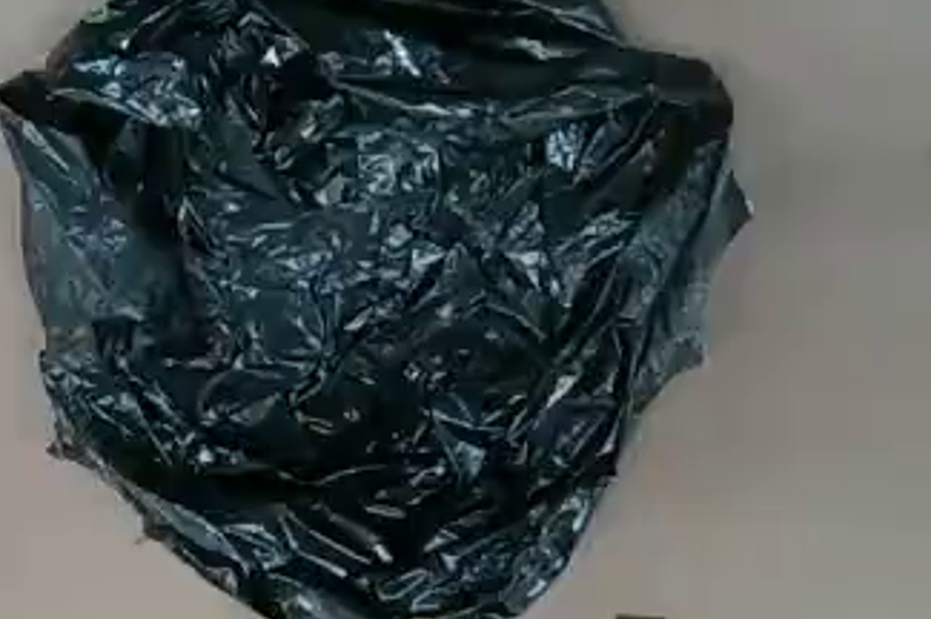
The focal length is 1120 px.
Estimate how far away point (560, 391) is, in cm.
56.2
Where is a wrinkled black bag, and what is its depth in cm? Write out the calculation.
Position in the image: (379, 227)
Edges: (110, 4), (612, 474)
Size in pixels = √((612 − 110)² + (474 − 4)²) = 688 px
Physical size ≈ 32.2 cm
Depth = focal length × physical size ÷ size in pixels = 1120 × 32.2 ÷ 688 = 52.4 cm
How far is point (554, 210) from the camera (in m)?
0.53
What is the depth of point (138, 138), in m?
0.50
